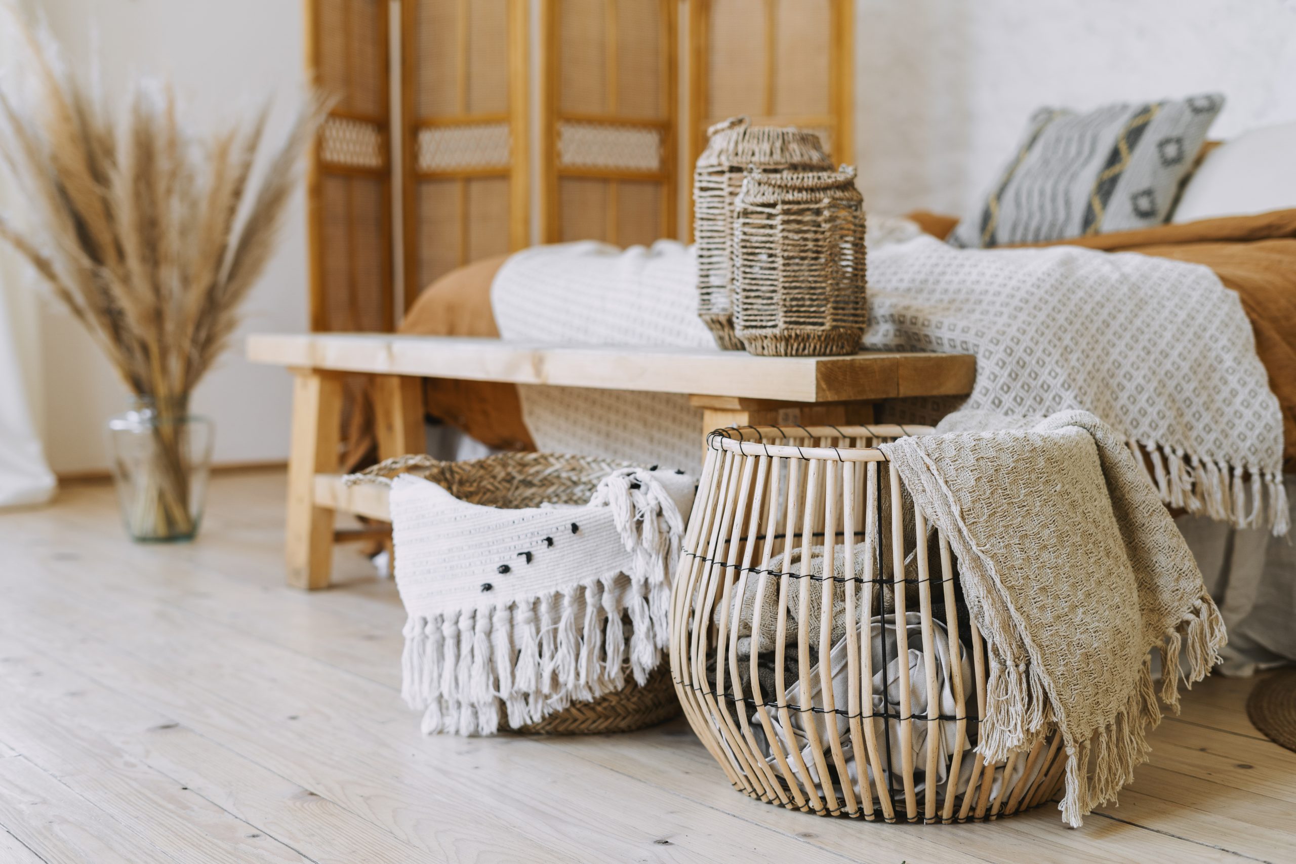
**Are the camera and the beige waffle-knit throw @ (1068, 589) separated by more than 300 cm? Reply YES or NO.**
NO

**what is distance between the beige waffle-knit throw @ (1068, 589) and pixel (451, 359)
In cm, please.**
It's about 121.4 cm.

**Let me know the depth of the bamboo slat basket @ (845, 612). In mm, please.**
That's 2194 mm.

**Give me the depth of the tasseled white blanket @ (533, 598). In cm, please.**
Roughly 248.4 cm from the viewpoint.

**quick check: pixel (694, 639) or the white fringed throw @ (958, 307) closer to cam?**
Pixel (694, 639) is the nearer one.

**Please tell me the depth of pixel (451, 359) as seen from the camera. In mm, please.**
I'd estimate 3014 mm.

